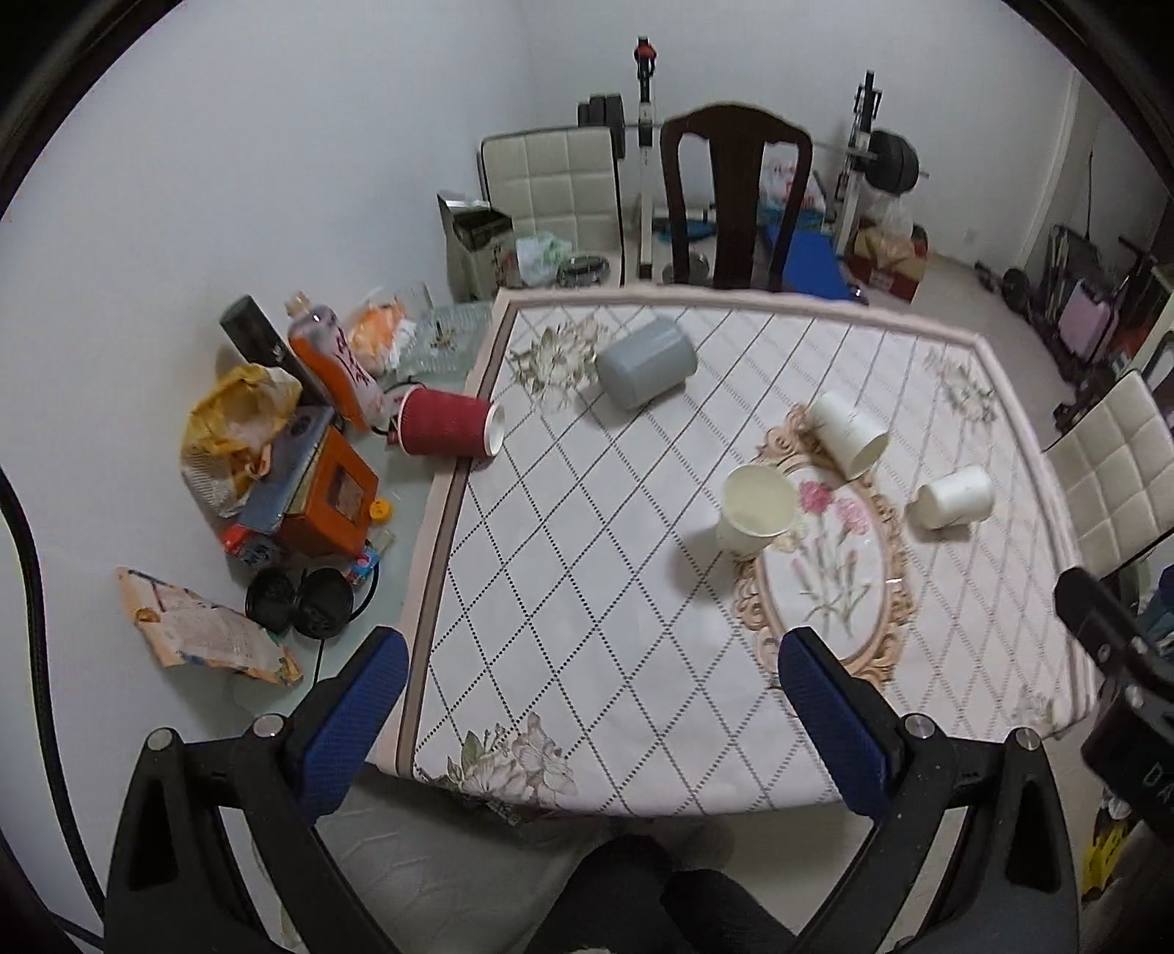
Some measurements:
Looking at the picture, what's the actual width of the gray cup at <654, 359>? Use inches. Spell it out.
Three inches
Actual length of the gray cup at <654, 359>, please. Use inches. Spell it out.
Five inches
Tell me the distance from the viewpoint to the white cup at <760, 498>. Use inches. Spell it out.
Fifteen inches
